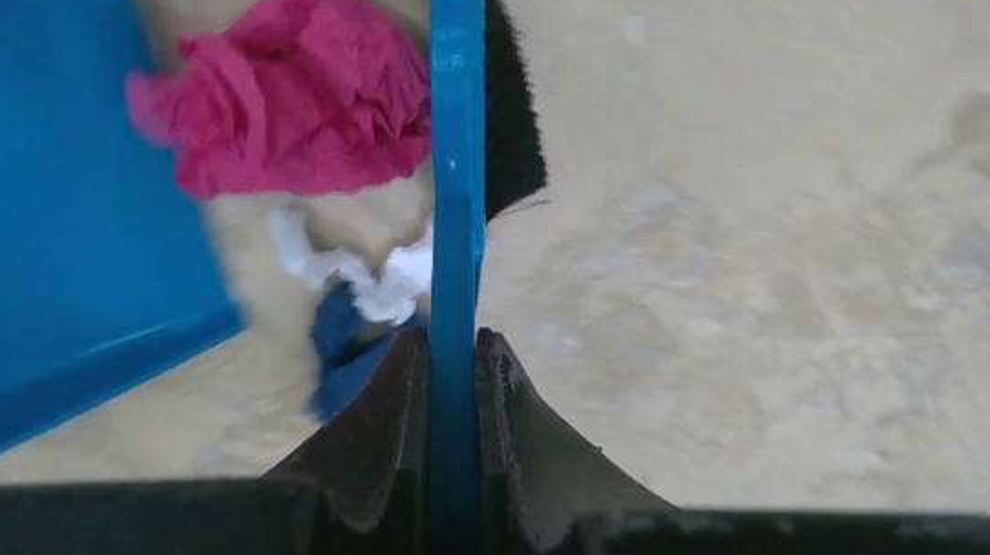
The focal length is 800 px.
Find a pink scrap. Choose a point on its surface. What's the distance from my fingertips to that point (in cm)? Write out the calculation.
Where the fingertips would meet: at (450, 389), depth ≈ 14.8 cm
Pink scrap: at (293, 114), depth ≈ 19.8 cm
Ahead = object depth - fingertip depth = 19.8 - 14.8 = 5.0 cm
Right of the fingertips ≈ -4.0 cm
Down from the fingertips ≈ -6.0 cm
Distance = √(ahead² + right² + down²) = √(5.0² + (-4.0)² + (-6.0)²) = 8.8 cm
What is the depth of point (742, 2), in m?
0.228
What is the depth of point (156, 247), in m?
0.229
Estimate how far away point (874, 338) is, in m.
0.310
